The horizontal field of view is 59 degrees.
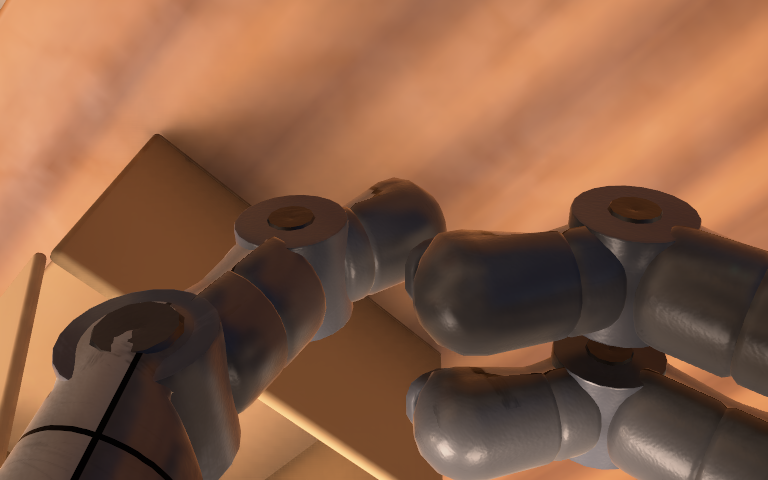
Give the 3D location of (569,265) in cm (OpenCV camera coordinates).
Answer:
(2.2, 0.3, 8.2)

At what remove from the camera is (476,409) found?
92mm

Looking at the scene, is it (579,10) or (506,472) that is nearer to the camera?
(506,472)

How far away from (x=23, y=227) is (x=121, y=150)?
0.052m

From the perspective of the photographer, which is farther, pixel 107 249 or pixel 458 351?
pixel 107 249

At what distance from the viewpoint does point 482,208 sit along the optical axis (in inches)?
8.82

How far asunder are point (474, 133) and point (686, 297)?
0.137 meters

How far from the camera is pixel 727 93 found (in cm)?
19.9

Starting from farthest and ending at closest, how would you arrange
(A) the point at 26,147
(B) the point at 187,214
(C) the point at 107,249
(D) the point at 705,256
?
1. (A) the point at 26,147
2. (B) the point at 187,214
3. (C) the point at 107,249
4. (D) the point at 705,256

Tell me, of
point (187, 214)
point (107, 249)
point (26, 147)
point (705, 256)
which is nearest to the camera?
point (705, 256)

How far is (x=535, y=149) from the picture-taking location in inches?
8.34

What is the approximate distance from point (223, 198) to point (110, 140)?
0.134 feet

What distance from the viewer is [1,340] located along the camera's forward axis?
0.146 metres

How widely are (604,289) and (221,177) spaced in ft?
0.540

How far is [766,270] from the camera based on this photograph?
7.6 centimetres

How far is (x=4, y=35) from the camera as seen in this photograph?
0.203 metres

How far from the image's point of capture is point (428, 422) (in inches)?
3.70

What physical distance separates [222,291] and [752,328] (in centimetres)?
6.5

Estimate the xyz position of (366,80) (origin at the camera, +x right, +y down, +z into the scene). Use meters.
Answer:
(-0.005, -0.048, 0.204)

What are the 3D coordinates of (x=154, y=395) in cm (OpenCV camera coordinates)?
(-2.5, 1.7, 7.5)

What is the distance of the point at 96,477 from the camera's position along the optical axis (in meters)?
0.064

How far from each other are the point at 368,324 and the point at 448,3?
10.8cm

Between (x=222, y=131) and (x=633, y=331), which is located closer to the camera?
(x=633, y=331)
